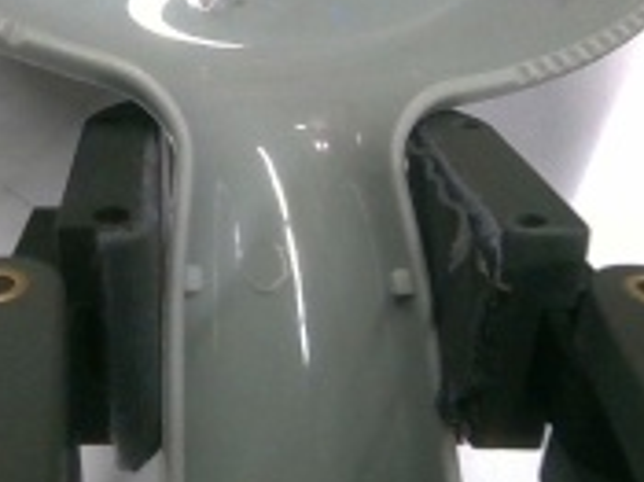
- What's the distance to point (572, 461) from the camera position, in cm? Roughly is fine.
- Approximately 8 centimetres.
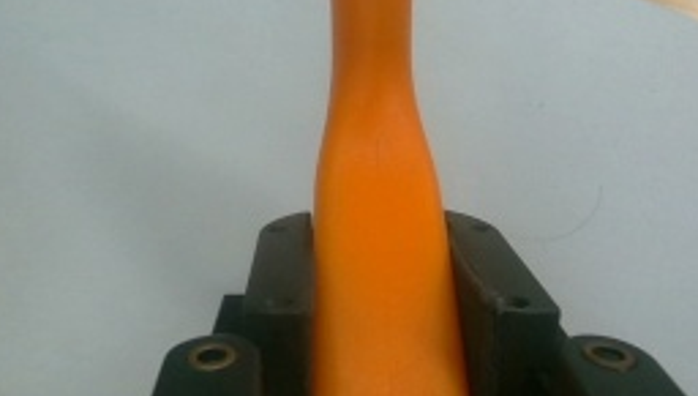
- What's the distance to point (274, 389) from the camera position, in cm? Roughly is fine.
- Approximately 8 centimetres.
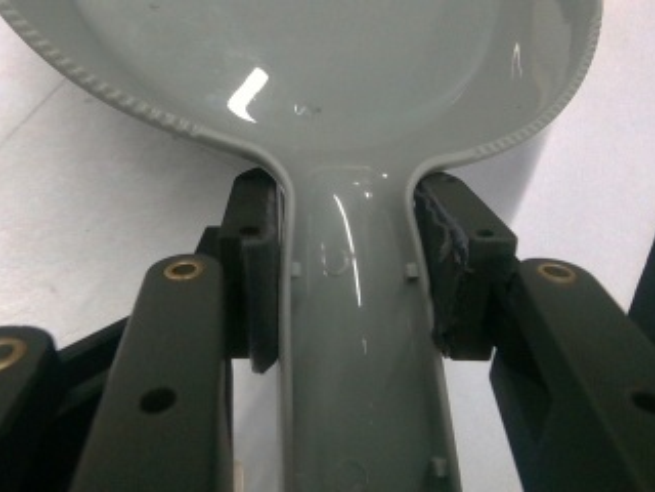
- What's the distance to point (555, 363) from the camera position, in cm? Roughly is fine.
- Approximately 6 centimetres.
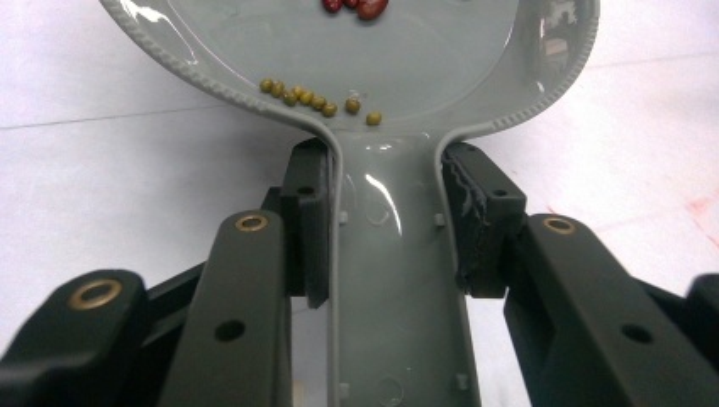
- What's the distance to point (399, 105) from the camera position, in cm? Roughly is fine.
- Approximately 12 centimetres.
